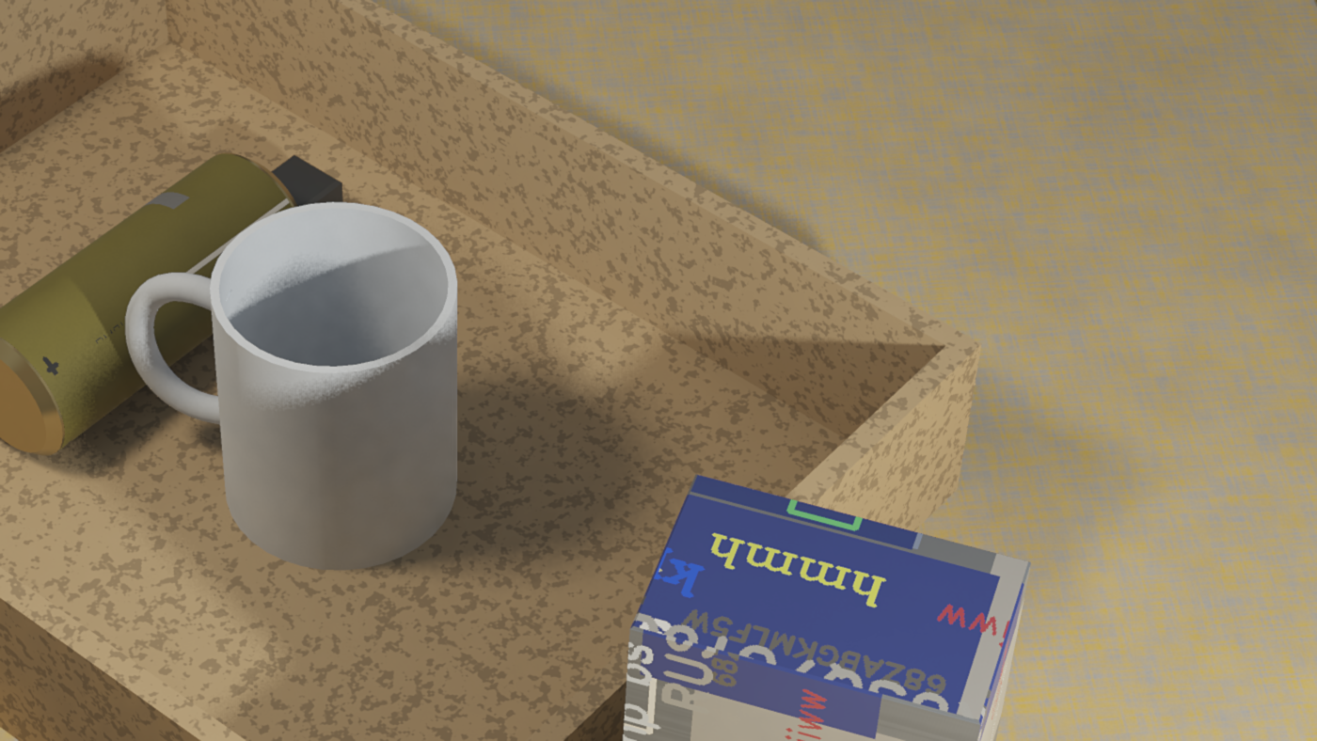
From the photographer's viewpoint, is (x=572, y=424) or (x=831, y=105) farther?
(x=831, y=105)

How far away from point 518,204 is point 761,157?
0.382 ft

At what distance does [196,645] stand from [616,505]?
16.0 centimetres

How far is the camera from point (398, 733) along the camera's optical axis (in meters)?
1.059

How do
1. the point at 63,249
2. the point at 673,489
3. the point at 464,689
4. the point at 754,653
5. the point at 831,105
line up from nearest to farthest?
the point at 754,653
the point at 464,689
the point at 673,489
the point at 63,249
the point at 831,105

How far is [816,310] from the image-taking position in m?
1.134

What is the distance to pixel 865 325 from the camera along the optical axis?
1.120 meters

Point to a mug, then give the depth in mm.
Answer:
(322, 428), 1057 mm

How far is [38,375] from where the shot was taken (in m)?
1.103

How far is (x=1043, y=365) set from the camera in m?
1.200

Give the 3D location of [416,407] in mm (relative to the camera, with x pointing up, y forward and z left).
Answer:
(-13, 1067, 82)

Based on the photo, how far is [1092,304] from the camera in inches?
48.23

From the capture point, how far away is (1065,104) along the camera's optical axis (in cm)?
130.8

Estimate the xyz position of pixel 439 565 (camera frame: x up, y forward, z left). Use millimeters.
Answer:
(-69, 1112, 77)

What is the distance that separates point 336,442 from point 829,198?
28.2 centimetres

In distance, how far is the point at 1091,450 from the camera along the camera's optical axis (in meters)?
1.170

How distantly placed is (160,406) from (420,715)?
0.569 ft

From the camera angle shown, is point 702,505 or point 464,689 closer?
point 702,505
